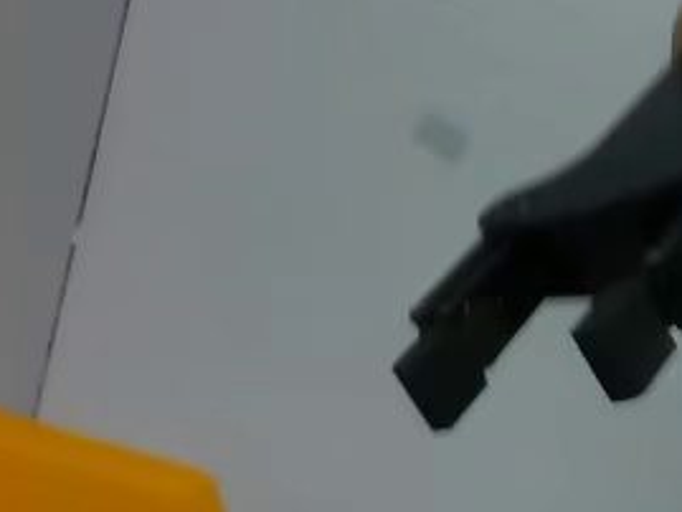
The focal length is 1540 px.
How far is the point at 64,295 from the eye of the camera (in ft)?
3.006

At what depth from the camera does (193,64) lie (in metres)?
0.907

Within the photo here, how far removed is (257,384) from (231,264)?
7.0 cm

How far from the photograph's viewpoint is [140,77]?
0.914 m

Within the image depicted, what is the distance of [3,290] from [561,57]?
33.1cm

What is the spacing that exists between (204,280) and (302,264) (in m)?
0.060

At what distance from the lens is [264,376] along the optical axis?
0.889 m

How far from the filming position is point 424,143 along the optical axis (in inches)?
34.29

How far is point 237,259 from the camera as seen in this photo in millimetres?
896

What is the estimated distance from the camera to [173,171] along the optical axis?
90.7cm

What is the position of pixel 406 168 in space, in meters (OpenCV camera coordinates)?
(0.037, -0.050, 0.873)

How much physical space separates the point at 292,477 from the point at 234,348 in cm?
8.1

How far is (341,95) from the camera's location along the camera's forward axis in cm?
88.4

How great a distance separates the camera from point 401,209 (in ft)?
2.863

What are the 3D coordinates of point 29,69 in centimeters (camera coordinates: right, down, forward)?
(-16.3, -9.8, 82.1)

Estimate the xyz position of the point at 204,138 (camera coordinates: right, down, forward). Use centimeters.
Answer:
(-8.0, -6.9, 90.3)

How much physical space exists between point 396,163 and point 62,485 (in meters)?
0.381

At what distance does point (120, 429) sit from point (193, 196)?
143 millimetres
